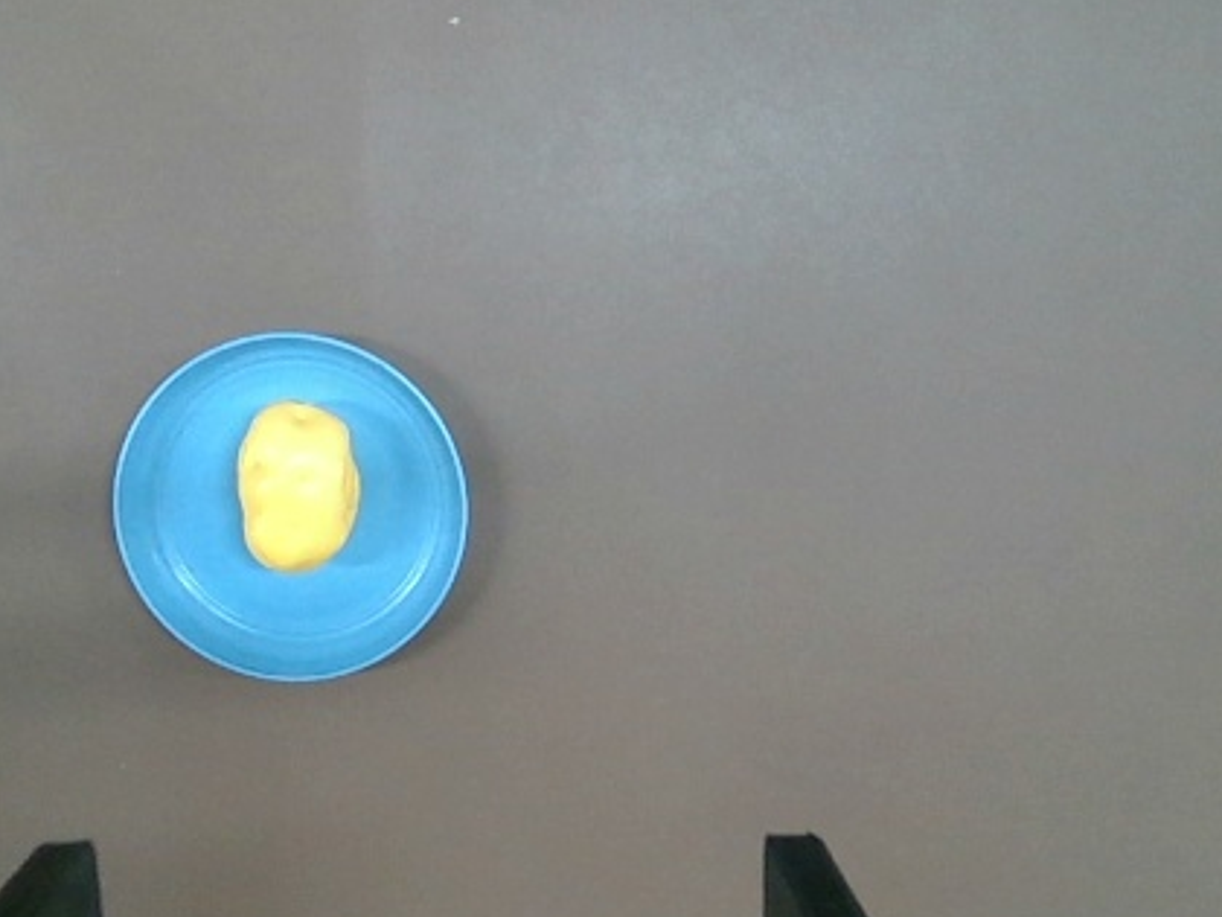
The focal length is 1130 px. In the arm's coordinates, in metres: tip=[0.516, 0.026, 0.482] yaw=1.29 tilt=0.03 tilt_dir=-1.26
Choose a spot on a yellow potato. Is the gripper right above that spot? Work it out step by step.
Yellow potato: at (298, 473)
Going straight down, the gripper lands at: (501, 438)
Offset right in the image ≈ -0.105 m
Offset up in the image ≈ -0.010 m
Image right, in the arm's axes = (cos(yaw), sin(yaw)) = (cos(1.29), sin(1.29)) = (0.277, 0.961)
Image up, in the arm's axes = (-sin(yaw), cos(yaw)) = (-0.961, 0.277)
Move = offset right × image right + offset up × image up = -0.105 × (0.277, 0.961) + (-0.010) × (-0.961, 0.277) = (-0.019, -0.104) m
New position = tip + move = (0.516, 0.026) + (-0.019, -0.104) = (0.497, -0.078) m
Length of the move = √((-0.019)² + (-0.104)²) = 0.106 m
Lined up (within 0.02 m)? 0.106 ≥ 0.02, so no
